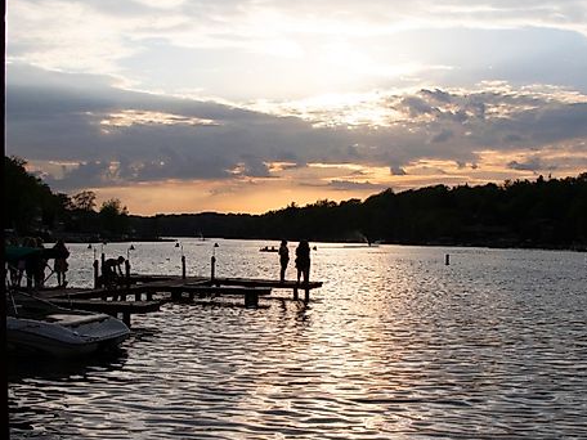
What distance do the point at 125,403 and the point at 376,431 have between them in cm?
471

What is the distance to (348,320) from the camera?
110ft

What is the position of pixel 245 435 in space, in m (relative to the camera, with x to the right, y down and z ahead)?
(-0.71, 3.20, 13.37)

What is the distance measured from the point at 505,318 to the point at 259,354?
50.4 ft

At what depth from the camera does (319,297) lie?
46.7m

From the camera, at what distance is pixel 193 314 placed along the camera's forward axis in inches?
1378

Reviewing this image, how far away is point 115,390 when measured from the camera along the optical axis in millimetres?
17340

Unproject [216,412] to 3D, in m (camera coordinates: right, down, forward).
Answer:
(-1.28, 3.22, 15.12)

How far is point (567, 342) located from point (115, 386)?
1465 cm

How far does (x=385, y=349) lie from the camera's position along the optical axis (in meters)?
24.7

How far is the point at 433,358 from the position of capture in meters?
22.8

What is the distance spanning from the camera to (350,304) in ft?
141

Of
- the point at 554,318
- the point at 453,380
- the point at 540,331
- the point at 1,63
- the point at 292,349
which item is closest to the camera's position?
the point at 1,63

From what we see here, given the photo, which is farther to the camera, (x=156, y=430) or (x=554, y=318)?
(x=554, y=318)

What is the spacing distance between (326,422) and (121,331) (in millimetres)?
8939

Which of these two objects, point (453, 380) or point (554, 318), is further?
point (554, 318)

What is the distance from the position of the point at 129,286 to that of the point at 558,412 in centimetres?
2751

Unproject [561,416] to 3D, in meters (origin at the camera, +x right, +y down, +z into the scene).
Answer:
(4.56, 3.34, 15.23)

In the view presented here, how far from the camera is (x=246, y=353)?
23226 millimetres

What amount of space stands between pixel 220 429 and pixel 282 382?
4790mm

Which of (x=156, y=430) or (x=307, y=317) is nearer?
(x=156, y=430)

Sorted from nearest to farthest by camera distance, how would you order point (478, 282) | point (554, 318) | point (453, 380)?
1. point (453, 380)
2. point (554, 318)
3. point (478, 282)

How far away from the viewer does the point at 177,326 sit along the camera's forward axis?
3040 cm
